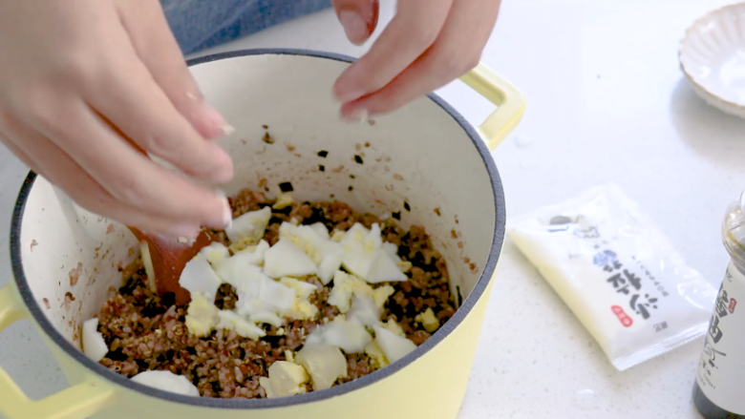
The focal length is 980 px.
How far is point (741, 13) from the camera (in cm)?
64.7
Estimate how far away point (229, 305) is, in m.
0.523
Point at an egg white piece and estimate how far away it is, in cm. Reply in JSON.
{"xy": [167, 382], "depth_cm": 46.8}
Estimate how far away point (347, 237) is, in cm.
54.8
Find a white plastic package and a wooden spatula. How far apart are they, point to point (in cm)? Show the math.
White plastic package: at (616, 275), depth ~ 53.6 cm
Wooden spatula: at (171, 261), depth ~ 52.0 cm
Gap across the image ~ 24.0 cm
Depth gap = 53.6 - 52.0 = 1.6 cm
Distance = sqrt(gap across the image**2 + depth gap**2) = sqrt(24.0**2 + 1.6**2) = 24.1 cm
